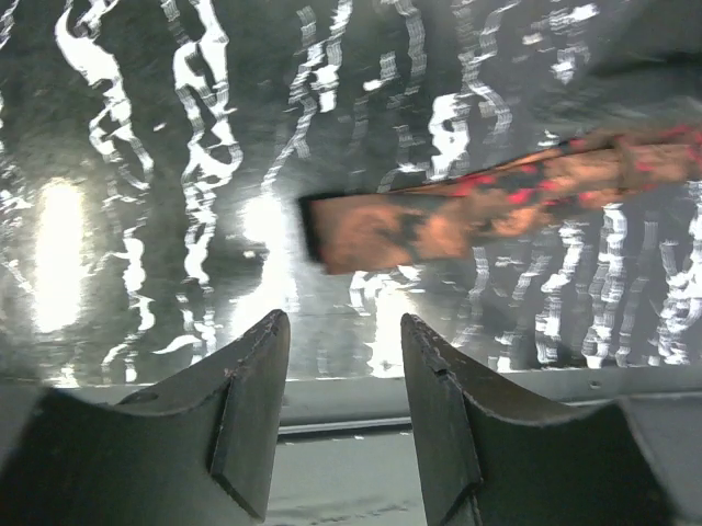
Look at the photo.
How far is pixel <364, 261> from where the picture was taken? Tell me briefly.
9.4 in or so.

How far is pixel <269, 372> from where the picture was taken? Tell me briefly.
4.4 in or so.

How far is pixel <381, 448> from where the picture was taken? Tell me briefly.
12.3 in or so.

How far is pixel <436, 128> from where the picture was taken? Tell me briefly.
11.5 in or so.

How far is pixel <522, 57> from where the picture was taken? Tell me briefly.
12.1 in or so.

